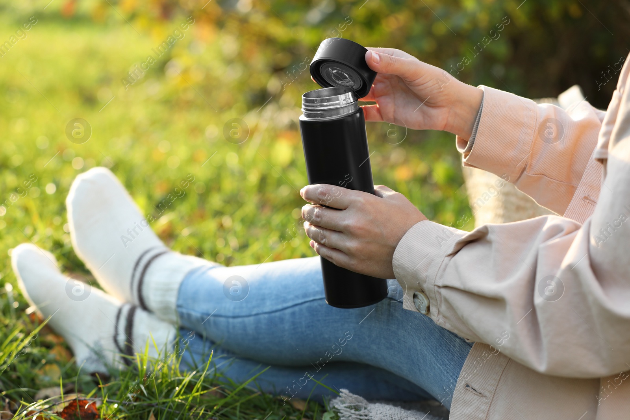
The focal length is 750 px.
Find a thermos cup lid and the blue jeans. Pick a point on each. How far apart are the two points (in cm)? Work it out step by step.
Thermos cup lid: pixel (342, 66), depth ~ 77.4 cm
Blue jeans: pixel (313, 335), depth ~ 85.1 cm
Offset across the image ~ 29.2 cm
Depth offset = 85.1 - 77.4 = 7.7 cm
Distance = sqrt(offset across the image**2 + depth offset**2) = sqrt(29.2**2 + 7.7**2) = 30.2 cm
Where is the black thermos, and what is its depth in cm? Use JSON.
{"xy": [340, 151], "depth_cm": 73.8}
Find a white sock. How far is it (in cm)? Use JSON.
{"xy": [88, 314], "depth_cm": 101.0}
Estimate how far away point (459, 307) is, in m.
0.672
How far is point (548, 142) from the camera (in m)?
0.846
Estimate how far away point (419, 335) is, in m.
0.782
